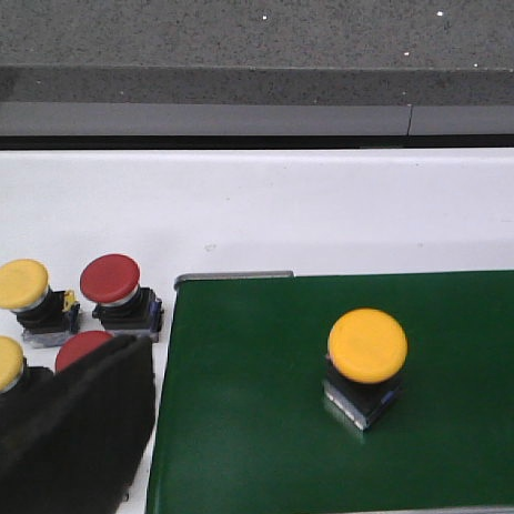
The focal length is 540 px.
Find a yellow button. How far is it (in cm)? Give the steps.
Location: (366, 339)
Opposite edges: (329, 346), (406, 346)
Span in the image = 406 - 329 = 77 px
Physical span ~ 4.0 cm
Distance from the camera = focal length * physical span / span in the image = 540 * 4.0 / 77 = 28.1 cm
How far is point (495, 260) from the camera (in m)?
0.458
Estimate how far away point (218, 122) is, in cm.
51.1
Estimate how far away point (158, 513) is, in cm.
28.4
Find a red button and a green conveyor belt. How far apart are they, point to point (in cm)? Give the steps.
Red button: at (110, 278), depth ~ 35.6 cm
Green conveyor belt: at (251, 446), depth ~ 30.4 cm
Difference in the image plane ~ 13.5 cm
Depth difference = 35.6 - 30.4 = 5.2 cm
Straight-line distance = sqrt(difference in the image plane**2 + depth difference**2) = sqrt(13.5**2 + 5.2**2) = 14.5 cm
